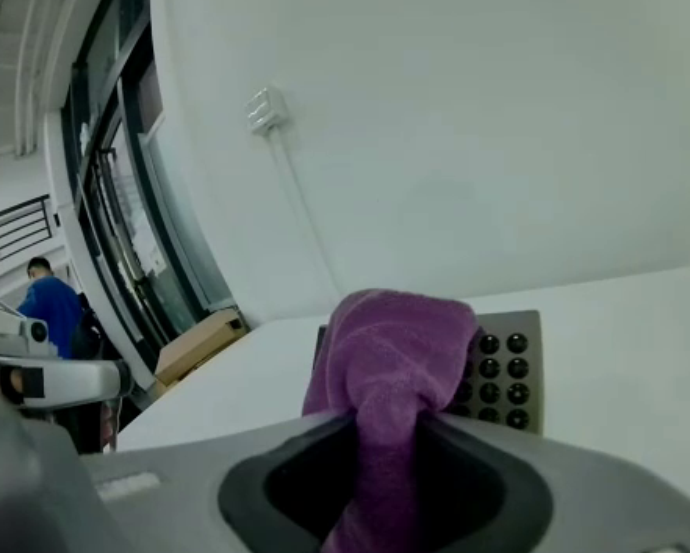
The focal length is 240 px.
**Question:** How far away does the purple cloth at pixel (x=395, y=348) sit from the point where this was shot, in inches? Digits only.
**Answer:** 3.8

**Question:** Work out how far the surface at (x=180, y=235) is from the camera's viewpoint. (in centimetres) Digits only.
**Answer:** 143.3

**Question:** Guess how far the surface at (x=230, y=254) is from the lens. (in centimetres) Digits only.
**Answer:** 70.4

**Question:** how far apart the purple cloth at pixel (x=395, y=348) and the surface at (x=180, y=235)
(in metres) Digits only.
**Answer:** 1.757

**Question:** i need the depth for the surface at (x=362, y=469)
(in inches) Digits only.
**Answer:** 3.2

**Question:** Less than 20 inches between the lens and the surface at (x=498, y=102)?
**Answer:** Yes.

